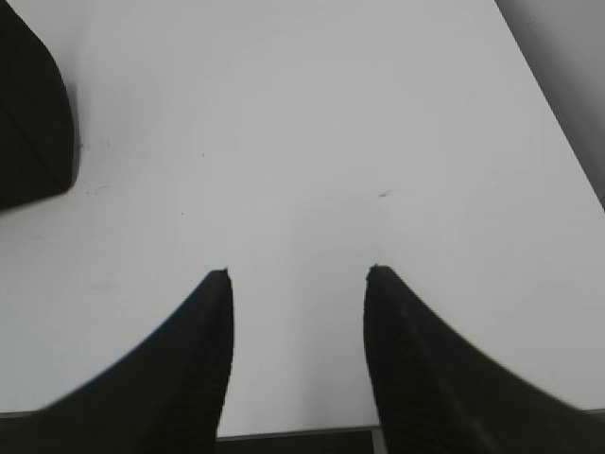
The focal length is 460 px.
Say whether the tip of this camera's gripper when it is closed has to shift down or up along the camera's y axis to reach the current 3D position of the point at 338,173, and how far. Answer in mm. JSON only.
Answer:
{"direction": "up", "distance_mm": 56}

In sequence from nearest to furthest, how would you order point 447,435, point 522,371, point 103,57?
point 447,435
point 522,371
point 103,57

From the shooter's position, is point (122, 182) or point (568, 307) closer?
point (568, 307)

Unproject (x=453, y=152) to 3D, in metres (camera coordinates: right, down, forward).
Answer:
(0.123, -0.047, 0.384)

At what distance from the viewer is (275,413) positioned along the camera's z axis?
0.301 meters

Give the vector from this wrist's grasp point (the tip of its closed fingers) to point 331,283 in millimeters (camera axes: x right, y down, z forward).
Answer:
(21, 28, 218)

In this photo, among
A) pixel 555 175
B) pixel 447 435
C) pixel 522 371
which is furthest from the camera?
pixel 555 175

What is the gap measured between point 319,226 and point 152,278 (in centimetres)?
13.4

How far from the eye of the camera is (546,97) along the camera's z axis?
0.451 metres

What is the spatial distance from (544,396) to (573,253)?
30.4 centimetres

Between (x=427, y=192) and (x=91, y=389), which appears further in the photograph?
(x=427, y=192)

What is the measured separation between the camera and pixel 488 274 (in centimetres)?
32.8

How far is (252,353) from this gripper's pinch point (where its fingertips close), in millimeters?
216

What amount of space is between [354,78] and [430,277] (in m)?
0.209

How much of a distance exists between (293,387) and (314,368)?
1.8 centimetres

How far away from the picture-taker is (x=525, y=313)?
1.021ft

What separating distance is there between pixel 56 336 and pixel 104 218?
9.7 cm

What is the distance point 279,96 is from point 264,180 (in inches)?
3.78

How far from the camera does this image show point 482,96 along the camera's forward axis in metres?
0.414

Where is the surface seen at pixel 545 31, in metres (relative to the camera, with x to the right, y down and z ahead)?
(0.234, -0.173, 0.454)

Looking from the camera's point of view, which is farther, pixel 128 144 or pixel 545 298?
pixel 128 144

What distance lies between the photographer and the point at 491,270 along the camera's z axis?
12.97 inches

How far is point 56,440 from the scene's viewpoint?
55 mm

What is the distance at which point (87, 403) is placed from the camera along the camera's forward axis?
6.5 cm

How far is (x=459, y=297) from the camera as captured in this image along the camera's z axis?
1.057ft

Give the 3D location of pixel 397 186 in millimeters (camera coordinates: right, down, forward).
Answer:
(75, -19, 374)

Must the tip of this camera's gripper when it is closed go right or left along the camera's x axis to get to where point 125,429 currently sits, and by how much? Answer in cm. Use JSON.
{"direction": "left", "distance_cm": 2.1}
